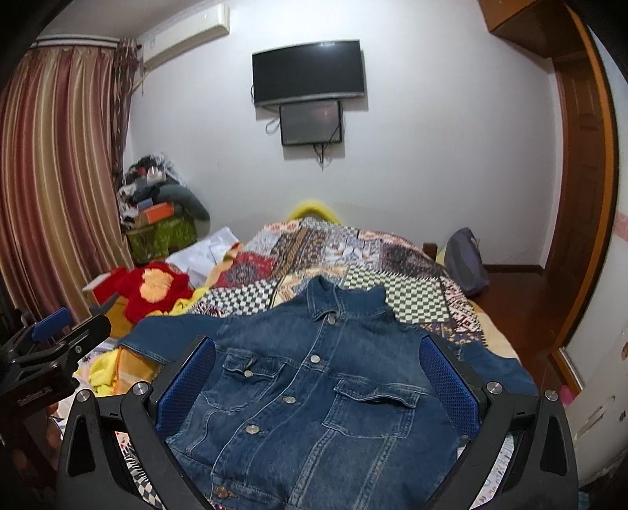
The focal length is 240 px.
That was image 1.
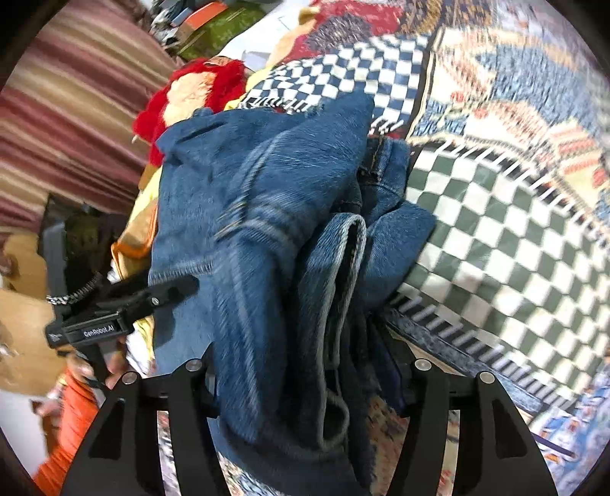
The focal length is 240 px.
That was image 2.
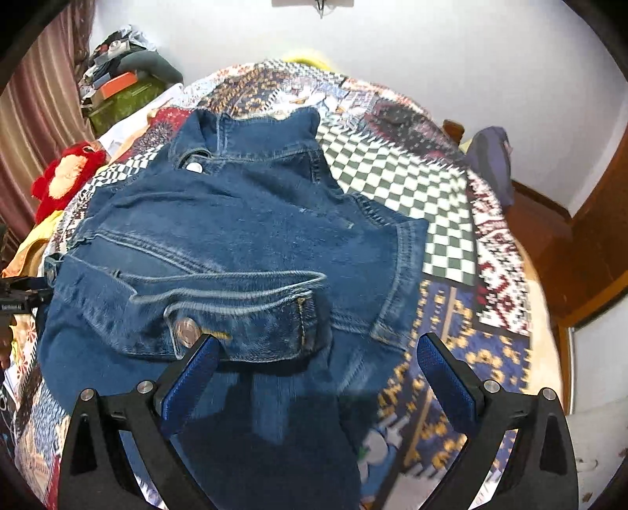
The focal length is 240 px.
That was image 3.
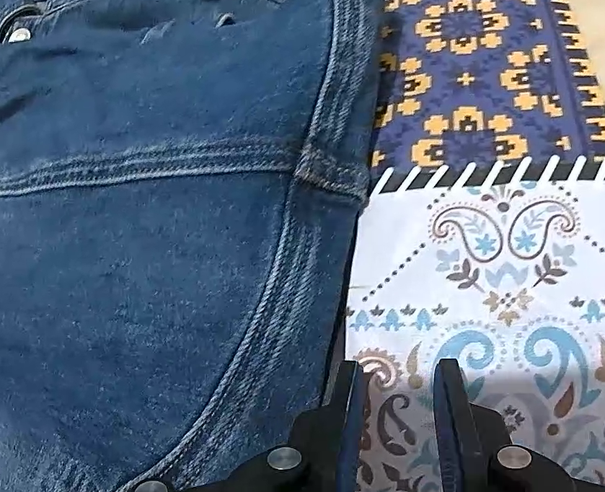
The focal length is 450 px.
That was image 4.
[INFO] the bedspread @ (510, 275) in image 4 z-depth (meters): 0.13
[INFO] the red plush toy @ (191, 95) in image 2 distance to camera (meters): 0.35
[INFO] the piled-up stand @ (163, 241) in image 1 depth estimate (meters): 1.48
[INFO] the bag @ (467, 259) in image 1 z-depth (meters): 1.43
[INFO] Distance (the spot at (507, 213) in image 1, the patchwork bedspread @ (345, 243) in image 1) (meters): 1.55
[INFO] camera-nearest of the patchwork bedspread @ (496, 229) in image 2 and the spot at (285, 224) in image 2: spot at (285, 224) in image 2
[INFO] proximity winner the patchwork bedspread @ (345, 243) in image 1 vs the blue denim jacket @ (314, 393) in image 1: blue denim jacket
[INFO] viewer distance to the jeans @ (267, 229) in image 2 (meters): 0.07
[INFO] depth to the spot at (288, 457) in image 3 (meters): 0.11
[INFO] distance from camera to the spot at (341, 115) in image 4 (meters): 0.16
